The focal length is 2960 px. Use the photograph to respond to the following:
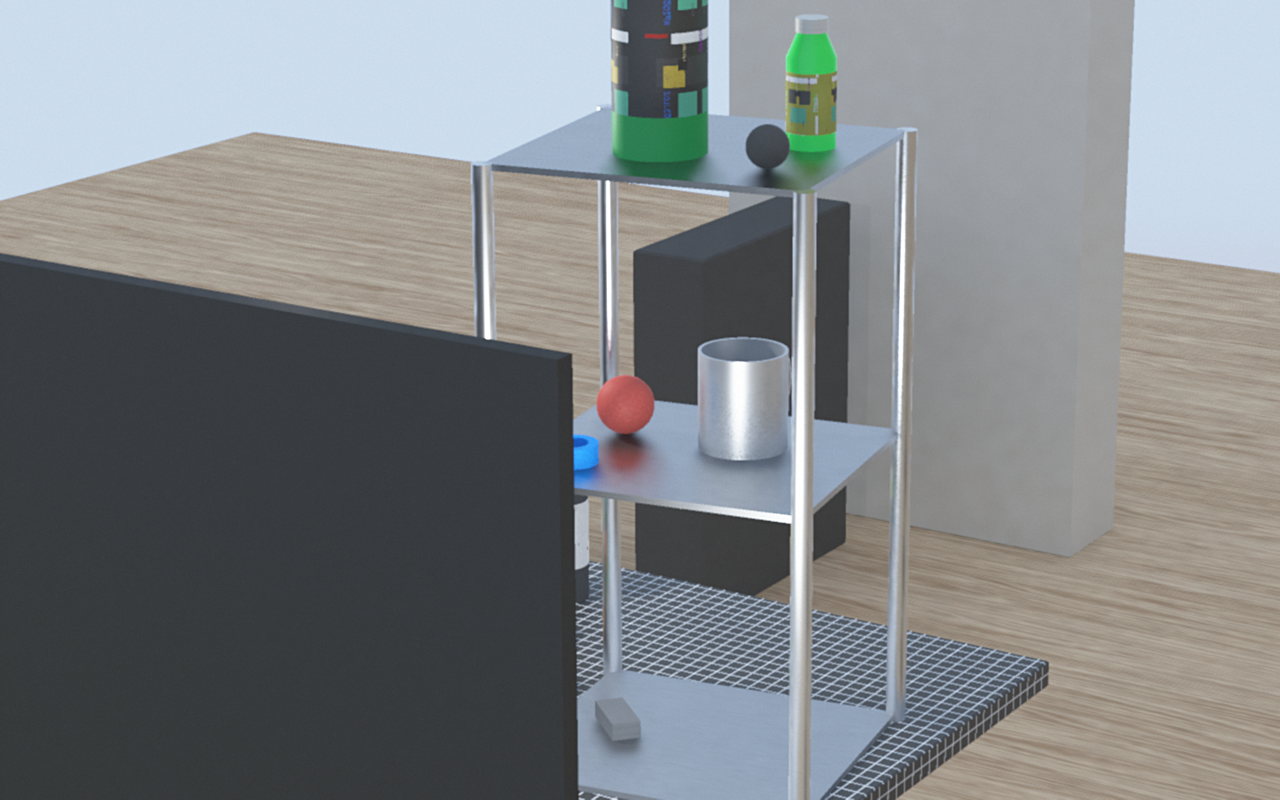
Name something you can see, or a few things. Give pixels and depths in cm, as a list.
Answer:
- ball (767, 146): 260.2 cm

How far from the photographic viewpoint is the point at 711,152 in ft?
8.837

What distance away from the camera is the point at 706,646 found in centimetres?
314.9

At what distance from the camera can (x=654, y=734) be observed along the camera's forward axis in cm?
291.0

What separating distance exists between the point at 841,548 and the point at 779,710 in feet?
8.383

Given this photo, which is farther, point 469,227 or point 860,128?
point 469,227

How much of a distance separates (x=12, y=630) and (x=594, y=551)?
115.14 inches

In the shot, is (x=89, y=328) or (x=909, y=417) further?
(x=909, y=417)

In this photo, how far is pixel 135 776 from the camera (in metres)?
2.577

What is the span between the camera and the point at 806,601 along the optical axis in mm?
2640

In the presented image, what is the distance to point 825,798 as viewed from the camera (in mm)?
2778

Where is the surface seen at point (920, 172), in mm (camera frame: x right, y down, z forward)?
(514, -417, 5415)

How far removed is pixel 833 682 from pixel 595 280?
173.64 inches

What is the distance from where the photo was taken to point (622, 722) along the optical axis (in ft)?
9.500

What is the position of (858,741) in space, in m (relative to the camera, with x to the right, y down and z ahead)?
(0.214, 0.334, 2.890)

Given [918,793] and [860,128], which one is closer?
[860,128]

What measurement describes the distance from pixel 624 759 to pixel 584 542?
17.92 inches

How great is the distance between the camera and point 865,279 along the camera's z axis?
5.536 metres
